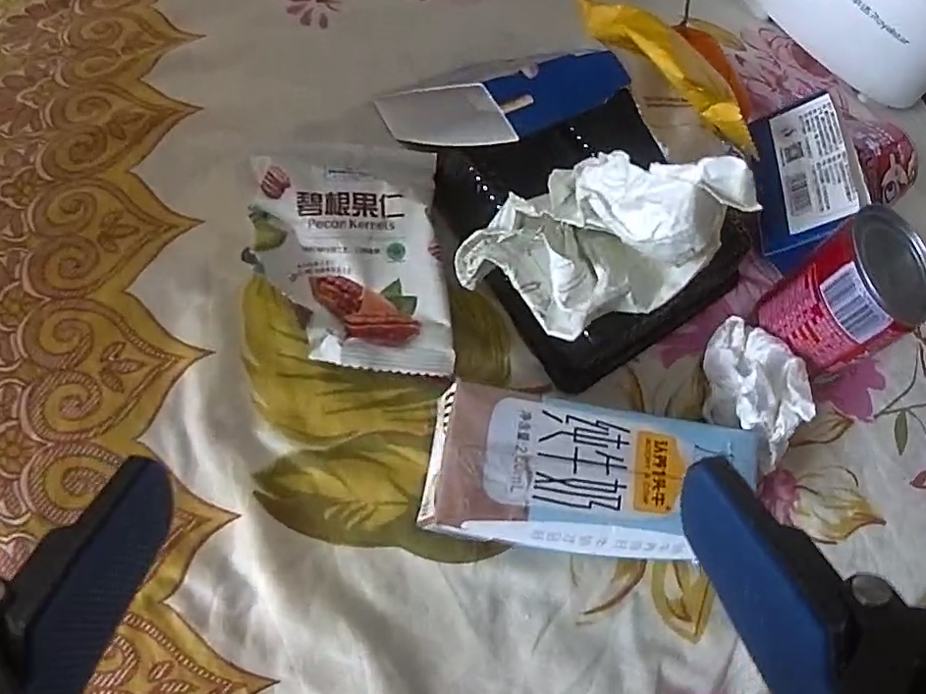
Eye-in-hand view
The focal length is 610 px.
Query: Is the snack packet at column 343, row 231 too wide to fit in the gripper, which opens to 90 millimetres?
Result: No.
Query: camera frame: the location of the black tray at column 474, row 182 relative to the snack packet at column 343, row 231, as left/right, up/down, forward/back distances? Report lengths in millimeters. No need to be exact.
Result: 51 right / 20 up / 9 forward
